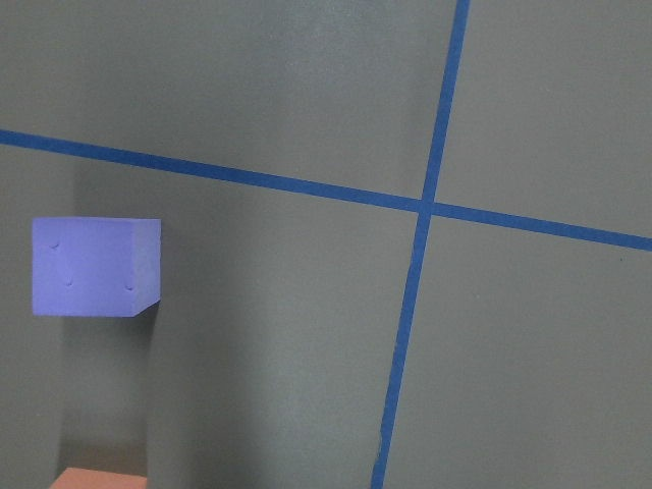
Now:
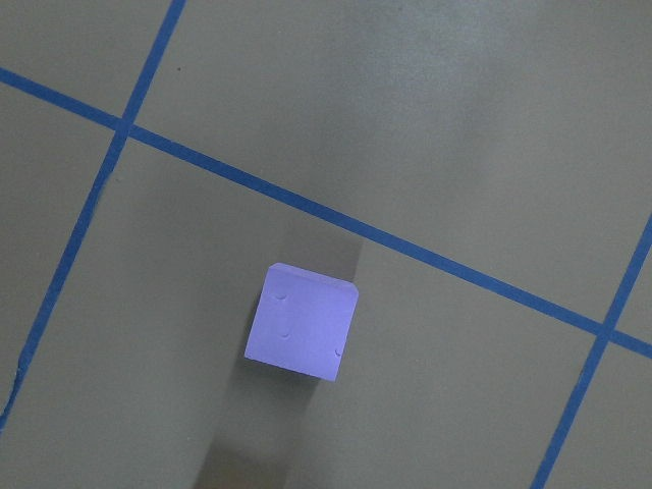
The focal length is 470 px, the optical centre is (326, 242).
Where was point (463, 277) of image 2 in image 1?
[270, 187]
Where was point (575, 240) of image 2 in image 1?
[374, 123]
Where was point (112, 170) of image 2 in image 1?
out of view
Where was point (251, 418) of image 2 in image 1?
[95, 378]
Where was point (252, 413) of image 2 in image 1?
[94, 372]
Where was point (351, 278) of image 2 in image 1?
[155, 213]
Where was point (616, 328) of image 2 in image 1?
[436, 200]
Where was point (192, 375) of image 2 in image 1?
[23, 351]
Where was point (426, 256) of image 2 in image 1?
[228, 174]
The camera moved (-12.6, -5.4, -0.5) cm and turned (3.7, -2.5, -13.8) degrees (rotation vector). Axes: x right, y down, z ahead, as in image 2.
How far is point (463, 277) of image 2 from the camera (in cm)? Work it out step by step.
In image 1: (270, 187)
Lens distortion: small
With the camera's turn undone = (270, 187) rotated by (-3.7, 2.5, 13.8) degrees = (302, 208)
Shift in x = 302 - 463 = -161 px
Pixels from centre = 302 - 326 = -24 px
Depth = (focal length · move right - pixels from centre · move ahead) / shift = (470 · (-12.6) - (-24) · (-0.5)) / (-161) = (-5922 - 12) / (-161) = -5934 / (-161) = 36.9 cm
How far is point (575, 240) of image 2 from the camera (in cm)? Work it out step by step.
In image 1: (374, 123)
Lens distortion: small
With the camera's turn undone = (374, 123) rotated by (-3.7, 2.5, 13.8) degrees = (417, 171)
Shift in x = 417 - 575 = -158 px
Pixels from centre = 417 - 326 = 91 px
Depth = (focal length · move right - pixels from centre · move ahead) / shift = (470 · (-12.6) - 91 · (-0.5)) / (-158) = (-5922 - (-45.5)) / (-158) = -5876.5 / (-158) = 37.2 cm
